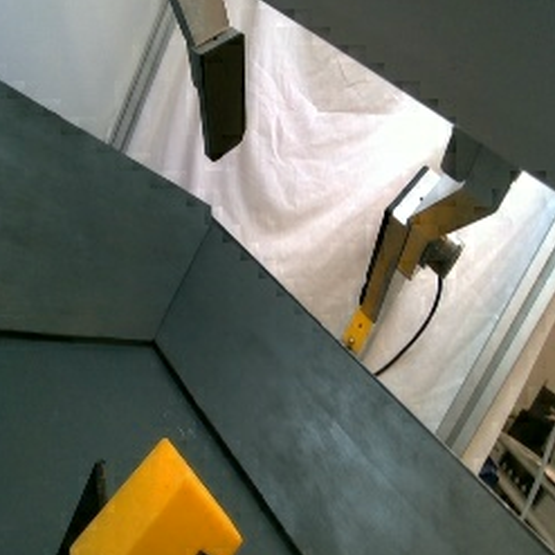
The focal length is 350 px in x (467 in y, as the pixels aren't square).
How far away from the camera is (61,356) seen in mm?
387

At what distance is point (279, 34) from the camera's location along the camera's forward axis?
788 mm

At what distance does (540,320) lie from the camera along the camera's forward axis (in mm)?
471

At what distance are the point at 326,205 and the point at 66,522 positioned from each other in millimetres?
544

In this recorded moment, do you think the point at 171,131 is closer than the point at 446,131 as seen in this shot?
No

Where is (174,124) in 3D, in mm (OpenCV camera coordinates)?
(-264, -293, 892)

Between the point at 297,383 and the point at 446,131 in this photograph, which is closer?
the point at 297,383

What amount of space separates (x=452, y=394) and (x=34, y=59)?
3.361ft

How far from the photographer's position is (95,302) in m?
0.440

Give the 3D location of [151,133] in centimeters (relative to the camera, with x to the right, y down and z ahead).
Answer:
(-33.6, -28.8, 92.9)

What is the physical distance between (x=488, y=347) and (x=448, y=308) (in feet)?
0.242

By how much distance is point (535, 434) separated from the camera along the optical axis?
2.812m

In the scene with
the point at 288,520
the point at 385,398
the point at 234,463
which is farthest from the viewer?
the point at 385,398

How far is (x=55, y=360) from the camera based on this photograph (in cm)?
37.5

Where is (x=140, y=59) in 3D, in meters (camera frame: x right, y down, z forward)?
(-0.378, -0.451, 0.957)

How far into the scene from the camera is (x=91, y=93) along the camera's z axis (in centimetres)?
91.8

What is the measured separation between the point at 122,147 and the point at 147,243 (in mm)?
535

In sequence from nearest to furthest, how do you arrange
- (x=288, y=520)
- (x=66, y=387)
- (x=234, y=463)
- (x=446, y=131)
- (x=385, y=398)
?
(x=66, y=387)
(x=288, y=520)
(x=234, y=463)
(x=385, y=398)
(x=446, y=131)

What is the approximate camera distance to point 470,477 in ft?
1.397

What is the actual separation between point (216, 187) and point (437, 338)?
0.513 meters

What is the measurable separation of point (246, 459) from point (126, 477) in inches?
5.83

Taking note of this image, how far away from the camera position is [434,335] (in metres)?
0.554

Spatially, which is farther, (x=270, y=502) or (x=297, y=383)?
(x=297, y=383)
